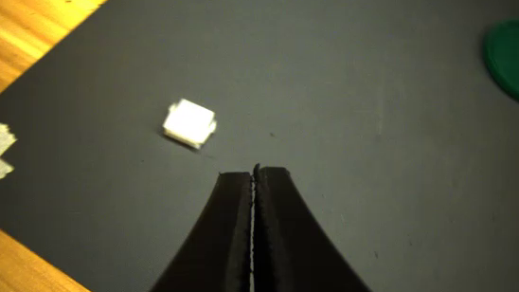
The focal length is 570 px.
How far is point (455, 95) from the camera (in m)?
0.329
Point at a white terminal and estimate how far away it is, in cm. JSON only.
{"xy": [189, 124], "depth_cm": 29.9}
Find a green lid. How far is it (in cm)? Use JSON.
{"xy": [518, 46], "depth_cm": 35.2}
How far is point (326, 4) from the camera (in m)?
0.353
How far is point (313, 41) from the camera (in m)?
0.340
